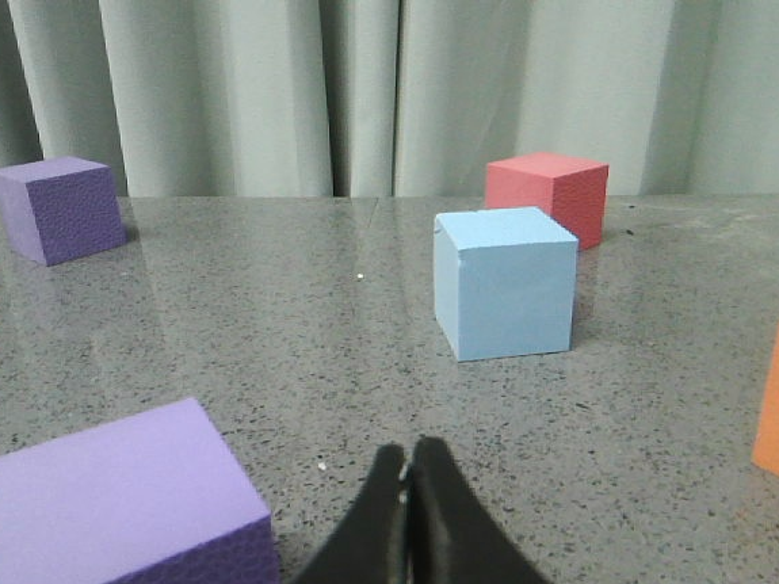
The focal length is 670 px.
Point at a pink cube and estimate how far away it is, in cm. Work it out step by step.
Location: (566, 186)
Opposite edges: (486, 187), (604, 207)
Size in pixels = sqrt((604 - 486)^2 + (207 - 187)^2) = 120 px
True size: about 8.5 cm
Distance = focal length * true size / size in pixels = 670 * 8.5 / 120 = 47.5 cm
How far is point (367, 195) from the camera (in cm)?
63.1
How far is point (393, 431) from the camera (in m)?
0.281
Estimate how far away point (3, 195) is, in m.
0.476
